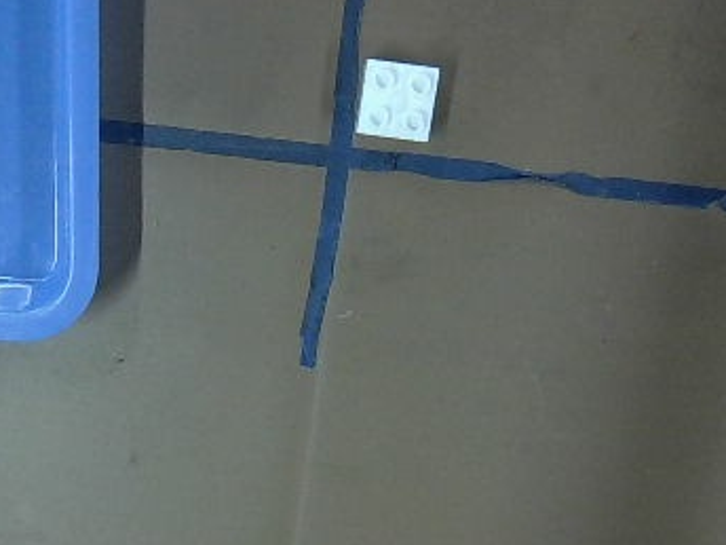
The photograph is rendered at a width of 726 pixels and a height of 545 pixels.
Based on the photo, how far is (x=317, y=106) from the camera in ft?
1.500

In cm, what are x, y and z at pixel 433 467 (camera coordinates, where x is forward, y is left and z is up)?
(49.3, -3.6, -9.8)

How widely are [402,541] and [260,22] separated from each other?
264 millimetres

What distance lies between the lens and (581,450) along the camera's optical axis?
0.497 m

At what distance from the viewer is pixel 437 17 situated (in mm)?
454

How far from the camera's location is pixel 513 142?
1.532 feet

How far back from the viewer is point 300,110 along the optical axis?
457mm

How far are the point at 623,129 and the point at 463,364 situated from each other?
130 mm

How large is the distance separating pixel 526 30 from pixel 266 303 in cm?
17.0

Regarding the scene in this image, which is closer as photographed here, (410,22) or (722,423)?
(410,22)

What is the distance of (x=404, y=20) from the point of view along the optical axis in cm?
45.3

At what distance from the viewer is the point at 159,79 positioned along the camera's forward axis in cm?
45.0

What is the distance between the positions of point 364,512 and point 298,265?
0.132 metres

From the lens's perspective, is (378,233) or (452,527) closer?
(378,233)

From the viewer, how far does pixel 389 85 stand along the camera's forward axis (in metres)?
0.435

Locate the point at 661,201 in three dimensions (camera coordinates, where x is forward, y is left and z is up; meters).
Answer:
(0.477, -0.138, 0.032)

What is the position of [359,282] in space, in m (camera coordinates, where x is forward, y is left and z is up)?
(0.473, 0.002, -0.005)

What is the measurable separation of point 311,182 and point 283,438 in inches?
5.01

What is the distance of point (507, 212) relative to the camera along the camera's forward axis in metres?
0.472

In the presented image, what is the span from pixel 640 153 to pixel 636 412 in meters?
0.126
